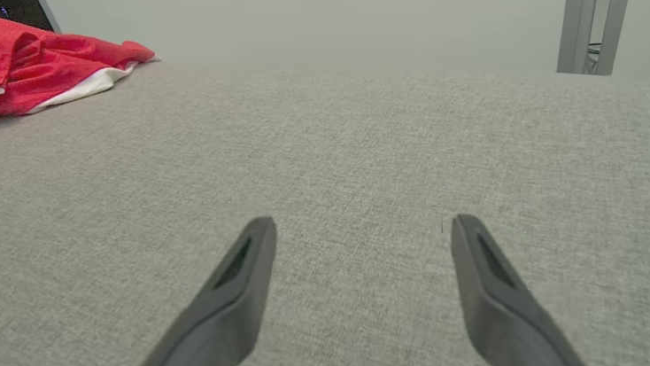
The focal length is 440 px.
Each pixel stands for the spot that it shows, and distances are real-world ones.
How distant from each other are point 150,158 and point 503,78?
22.7 centimetres

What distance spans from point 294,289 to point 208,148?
0.417 feet

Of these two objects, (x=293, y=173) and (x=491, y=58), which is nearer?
(x=293, y=173)

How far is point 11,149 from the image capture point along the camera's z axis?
310 millimetres

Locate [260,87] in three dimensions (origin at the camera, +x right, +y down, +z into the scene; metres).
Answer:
(-0.049, -0.073, 0.339)

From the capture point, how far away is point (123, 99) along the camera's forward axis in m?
0.361

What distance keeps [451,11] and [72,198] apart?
510 millimetres

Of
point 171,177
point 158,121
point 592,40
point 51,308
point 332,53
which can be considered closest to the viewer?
point 51,308

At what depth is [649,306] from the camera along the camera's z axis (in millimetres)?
125

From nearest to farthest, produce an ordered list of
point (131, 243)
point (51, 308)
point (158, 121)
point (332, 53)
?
point (51, 308), point (131, 243), point (158, 121), point (332, 53)

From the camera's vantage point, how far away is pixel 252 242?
0.096 m

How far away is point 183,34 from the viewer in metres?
0.816

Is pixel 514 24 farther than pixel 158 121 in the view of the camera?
Yes

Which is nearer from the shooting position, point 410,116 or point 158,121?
point 410,116

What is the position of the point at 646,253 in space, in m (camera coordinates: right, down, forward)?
(0.111, 0.024, 0.141)

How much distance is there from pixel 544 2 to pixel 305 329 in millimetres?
538

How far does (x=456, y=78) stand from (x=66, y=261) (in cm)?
24.7

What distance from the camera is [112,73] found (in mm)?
408

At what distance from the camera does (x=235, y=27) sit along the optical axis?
75.4cm

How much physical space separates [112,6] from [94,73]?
56.9cm

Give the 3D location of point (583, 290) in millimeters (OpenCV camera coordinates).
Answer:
(83, 35, 134)

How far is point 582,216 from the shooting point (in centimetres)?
16.0

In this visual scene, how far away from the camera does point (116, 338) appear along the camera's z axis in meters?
0.153
